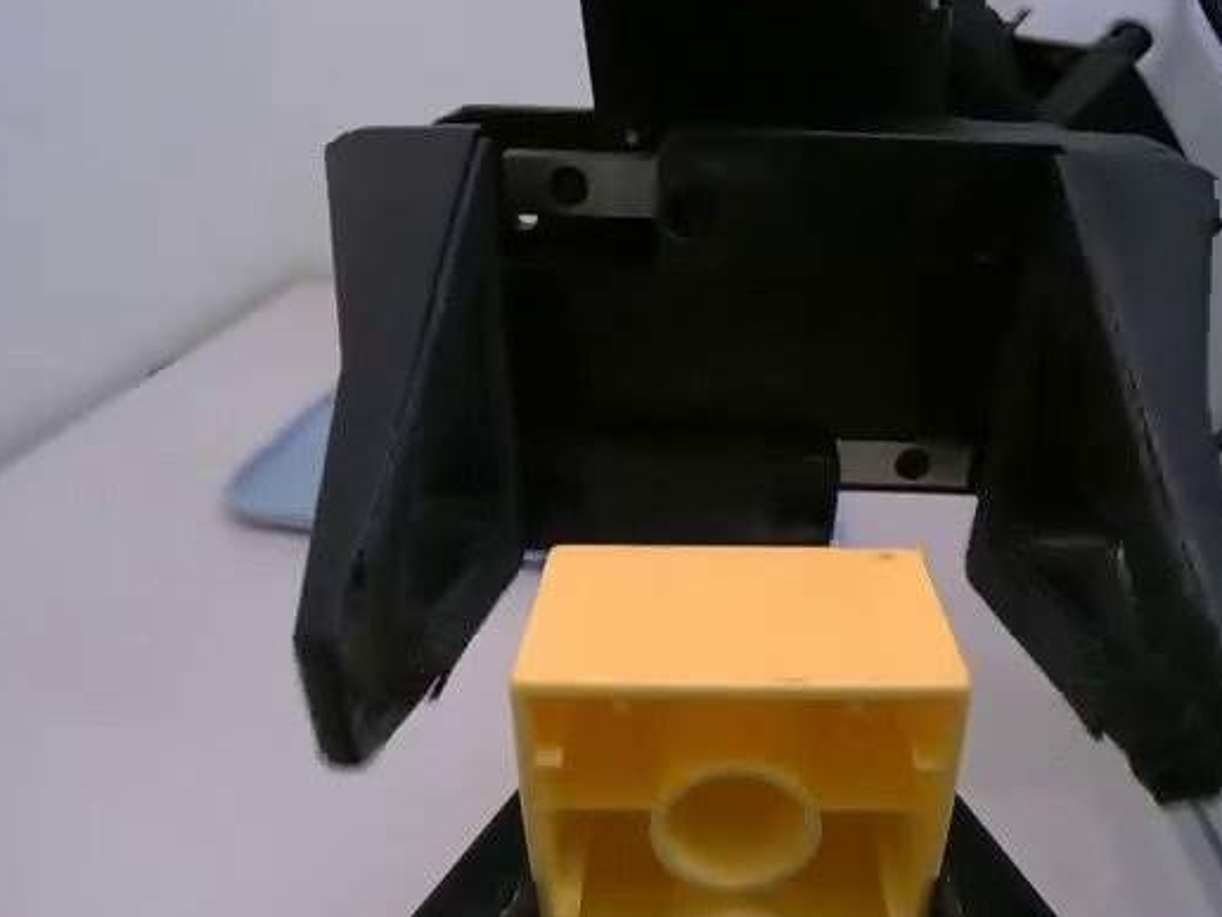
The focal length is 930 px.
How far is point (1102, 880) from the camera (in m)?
0.398
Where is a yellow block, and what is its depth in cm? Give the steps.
Pixel: (737, 629)
Edges: (522, 798), (953, 798)
Span in pixels = 953 - 522 = 431 px
Real span ~ 3.1 cm
Distance = focal length * real span / span in pixels = 930 * 3.1 / 431 = 6.7 cm
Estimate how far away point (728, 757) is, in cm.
6.5
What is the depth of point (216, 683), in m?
0.424
